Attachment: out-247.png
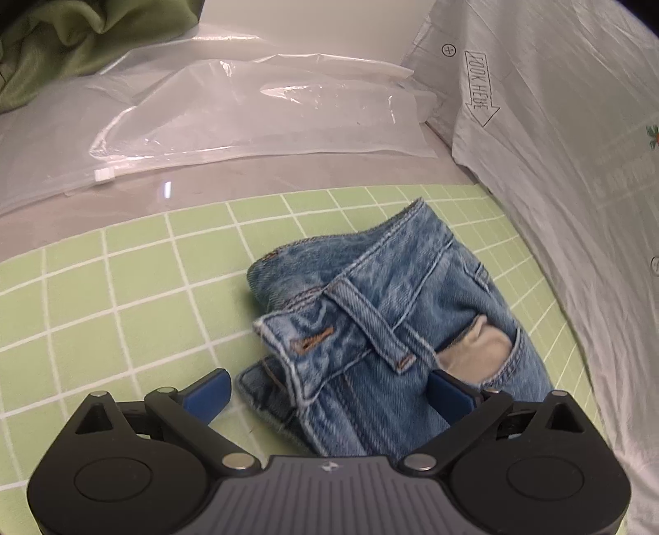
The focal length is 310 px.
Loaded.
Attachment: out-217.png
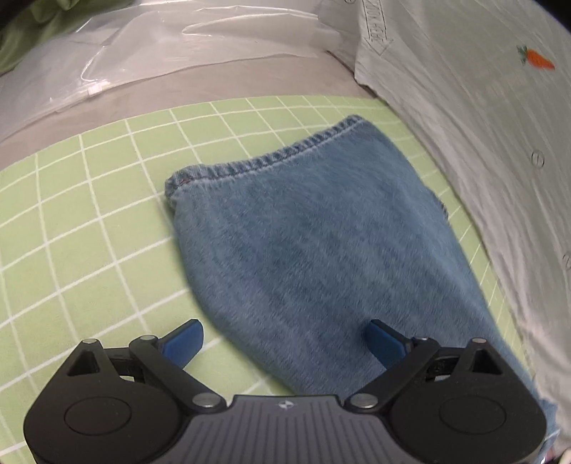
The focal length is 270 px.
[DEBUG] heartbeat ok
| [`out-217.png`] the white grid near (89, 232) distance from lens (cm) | 14.7 |
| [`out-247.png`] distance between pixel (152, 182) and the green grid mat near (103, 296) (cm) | 10.0 |
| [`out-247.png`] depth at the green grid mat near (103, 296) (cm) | 14.5 |
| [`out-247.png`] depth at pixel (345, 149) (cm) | 30.9 |
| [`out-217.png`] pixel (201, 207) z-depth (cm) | 16.8 |
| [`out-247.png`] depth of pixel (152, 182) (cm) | 19.3 |
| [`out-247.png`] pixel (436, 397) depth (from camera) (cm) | 12.5 |
